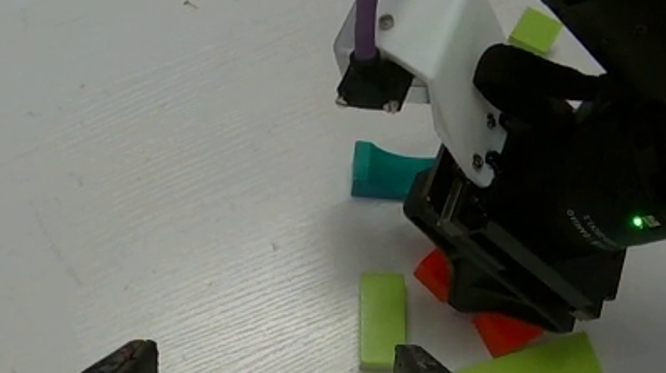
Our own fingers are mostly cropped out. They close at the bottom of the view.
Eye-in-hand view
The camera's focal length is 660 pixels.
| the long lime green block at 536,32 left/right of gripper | Right. |
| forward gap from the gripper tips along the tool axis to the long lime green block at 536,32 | 289 mm. |
